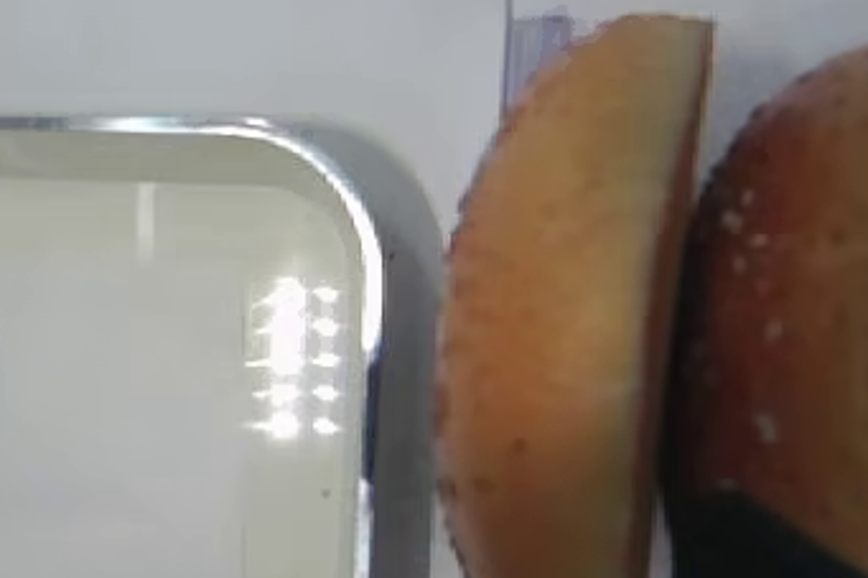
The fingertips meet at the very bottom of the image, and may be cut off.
[request] Checking: how far is the tray @ 126,342 from my camera right now?
1: 26.0 cm
2: 13.1 cm
[reply] 1
[request] The tray @ 126,342 right of the gripper?
1: No
2: Yes
[reply] 1
